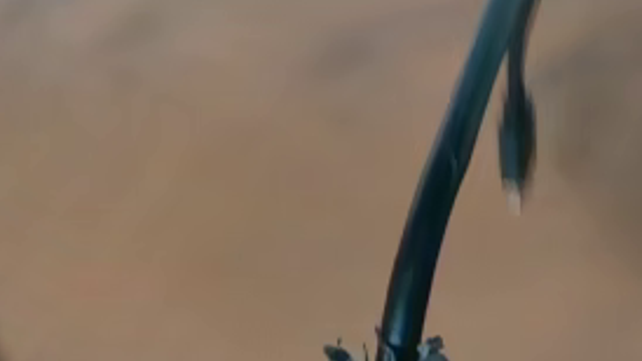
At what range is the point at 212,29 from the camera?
0.351 m

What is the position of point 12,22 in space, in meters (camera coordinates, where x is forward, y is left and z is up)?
(0.402, 0.160, 0.083)

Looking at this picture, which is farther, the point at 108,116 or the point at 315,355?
the point at 108,116

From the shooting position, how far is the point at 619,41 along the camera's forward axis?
27.6 centimetres

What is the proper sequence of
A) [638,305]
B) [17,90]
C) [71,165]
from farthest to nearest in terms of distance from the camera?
[17,90] > [71,165] > [638,305]

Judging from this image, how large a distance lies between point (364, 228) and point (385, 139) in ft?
0.120

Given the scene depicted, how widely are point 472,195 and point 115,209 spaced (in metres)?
0.154

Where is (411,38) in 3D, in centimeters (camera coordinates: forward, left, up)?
(31.0, -3.8, 5.9)

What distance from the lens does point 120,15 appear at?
0.375 metres

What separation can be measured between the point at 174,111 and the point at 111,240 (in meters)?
0.062

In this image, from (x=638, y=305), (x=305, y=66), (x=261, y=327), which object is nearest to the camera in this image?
(x=638, y=305)

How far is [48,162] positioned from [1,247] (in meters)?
0.042

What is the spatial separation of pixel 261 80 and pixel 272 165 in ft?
0.135

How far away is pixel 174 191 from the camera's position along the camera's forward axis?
32.6cm

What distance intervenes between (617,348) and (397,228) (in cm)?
8.7

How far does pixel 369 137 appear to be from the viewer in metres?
0.301

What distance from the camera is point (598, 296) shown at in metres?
0.249

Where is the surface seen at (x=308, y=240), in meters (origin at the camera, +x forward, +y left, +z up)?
(0.295, 0.004, -0.023)

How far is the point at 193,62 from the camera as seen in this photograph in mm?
348

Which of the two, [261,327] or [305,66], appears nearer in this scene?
[261,327]

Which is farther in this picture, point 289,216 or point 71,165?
point 71,165

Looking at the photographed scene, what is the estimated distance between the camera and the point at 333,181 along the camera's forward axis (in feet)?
0.984

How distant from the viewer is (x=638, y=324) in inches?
9.50
